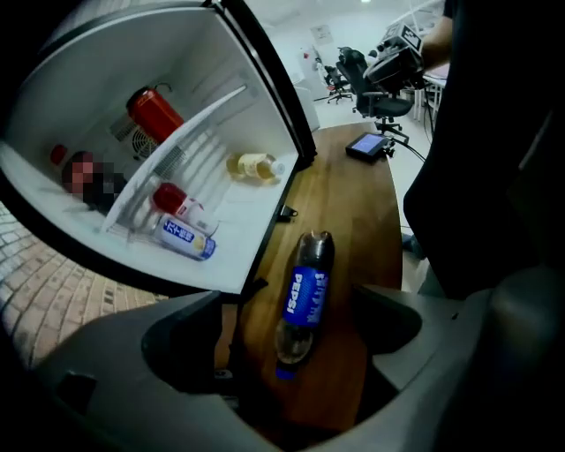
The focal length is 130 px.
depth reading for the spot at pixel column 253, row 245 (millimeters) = 233
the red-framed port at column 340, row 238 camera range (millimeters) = red-framed port not visible
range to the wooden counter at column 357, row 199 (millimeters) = 270
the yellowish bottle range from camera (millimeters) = 299
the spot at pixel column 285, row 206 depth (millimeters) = 312
